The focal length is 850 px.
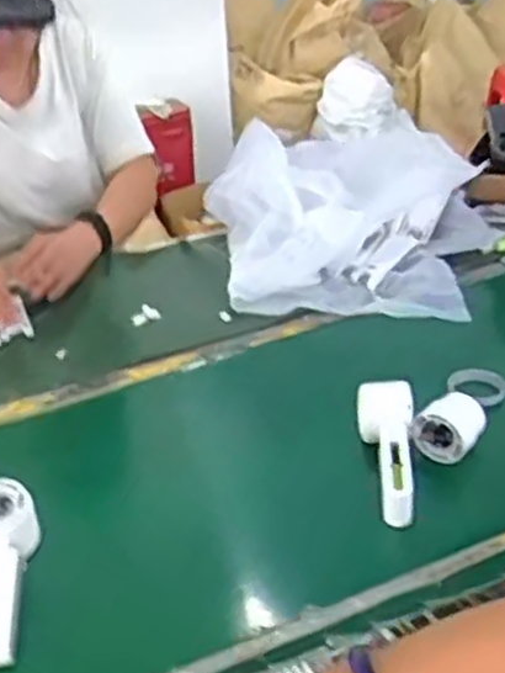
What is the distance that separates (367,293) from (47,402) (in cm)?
41.5

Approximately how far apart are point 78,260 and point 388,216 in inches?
17.24

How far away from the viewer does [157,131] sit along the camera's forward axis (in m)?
2.804

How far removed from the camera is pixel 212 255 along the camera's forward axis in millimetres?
1214

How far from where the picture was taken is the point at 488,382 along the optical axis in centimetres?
91.2

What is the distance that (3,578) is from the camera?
66.7cm

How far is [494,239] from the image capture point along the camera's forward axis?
1.181m

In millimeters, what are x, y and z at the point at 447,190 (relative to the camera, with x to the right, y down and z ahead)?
(267, -198, 1193)

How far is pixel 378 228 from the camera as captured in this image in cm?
116.8

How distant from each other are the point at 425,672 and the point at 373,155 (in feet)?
2.890

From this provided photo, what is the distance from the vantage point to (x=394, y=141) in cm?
116.3

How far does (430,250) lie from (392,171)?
130 millimetres

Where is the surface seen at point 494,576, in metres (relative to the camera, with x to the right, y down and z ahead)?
(0.188, 0.187, 0.655)

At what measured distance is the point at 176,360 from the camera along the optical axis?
3.267 feet

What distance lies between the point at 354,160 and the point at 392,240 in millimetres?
139

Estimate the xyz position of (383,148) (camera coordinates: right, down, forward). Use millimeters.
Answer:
(175, -250, 1173)

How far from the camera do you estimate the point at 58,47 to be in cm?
127.4
